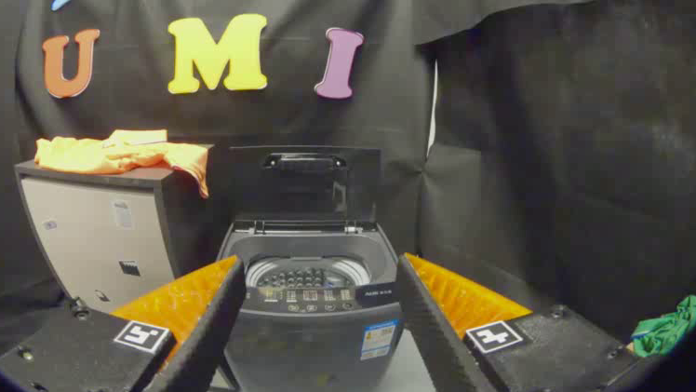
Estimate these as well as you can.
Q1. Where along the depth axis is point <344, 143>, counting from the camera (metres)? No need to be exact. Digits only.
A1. 1.10

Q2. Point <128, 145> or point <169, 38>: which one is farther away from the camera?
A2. point <169, 38>

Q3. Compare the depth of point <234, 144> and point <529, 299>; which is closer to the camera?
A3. point <529, 299>

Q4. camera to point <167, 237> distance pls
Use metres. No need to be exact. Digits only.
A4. 0.43

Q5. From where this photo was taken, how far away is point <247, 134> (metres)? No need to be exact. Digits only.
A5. 0.99

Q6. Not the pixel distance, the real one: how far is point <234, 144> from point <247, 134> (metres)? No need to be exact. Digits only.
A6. 0.06

